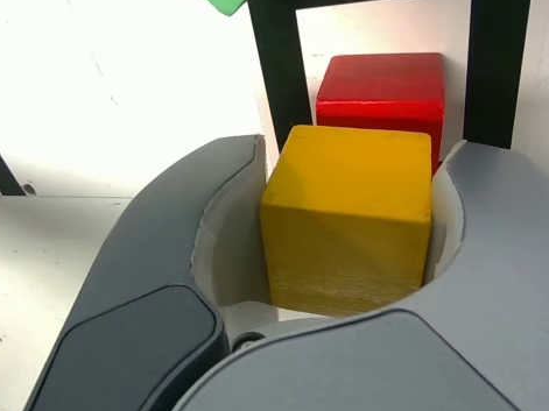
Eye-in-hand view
Quick check: how far is the spot at pixel (28, 36) from the red cube at (380, 90)? A rough figure will do. Reply in plain English.
They're about 16 centimetres apart.
Quick check: how far is the yellow cube at (351, 215) from the spot at pixel (152, 293)? A rough figure will do. Reply in plain English.
They're about 5 centimetres apart.
Quick check: how far is the spot at pixel (103, 147) from the spot at pixel (16, 283)? A rough figure will do. Reply in plain English.
They're about 18 centimetres apart.
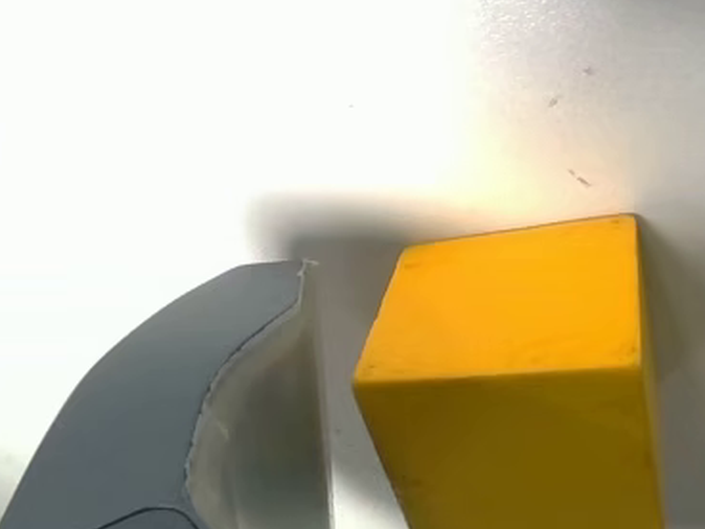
Quick check: how far is the yellow cube at (525, 384) from the spot at pixel (140, 288)? A rough figure will do. Reply in plain English.
They're about 10 centimetres apart.
Quick check: how far is the spot at pixel (384, 248) from the spot at pixel (338, 384)? A rough figure will do. Reply in plain English.
They're about 4 centimetres apart.
Quick check: how far is the spot at pixel (658, 368) from the spot at pixel (562, 142)? A rough figure will do. Reply in plain English.
They're about 5 centimetres apart.
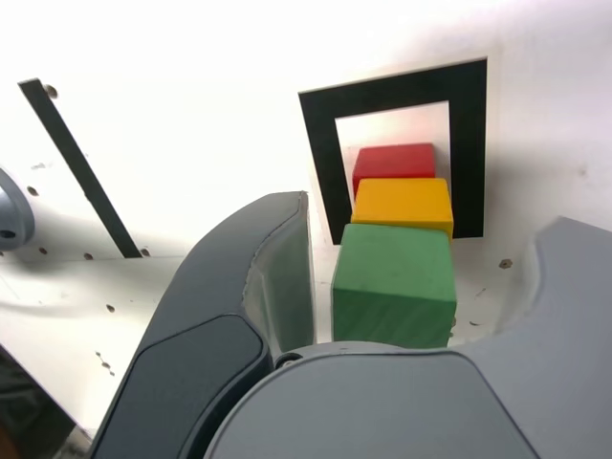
Quick check: how far is the spot at pixel (23, 179) from the spot at pixel (95, 214)? A rough figure will do. Reply in plain English.
They're about 6 centimetres apart.
Quick check: how far is the spot at pixel (178, 154) from the spot at pixel (61, 32)? A rough figure will do. Reply in plain English.
They're about 10 centimetres apart.
Quick check: how far is the spot at pixel (110, 195) from the spot at pixel (105, 404)? A rough figure will do. Reply in plain English.
They're about 37 centimetres apart.
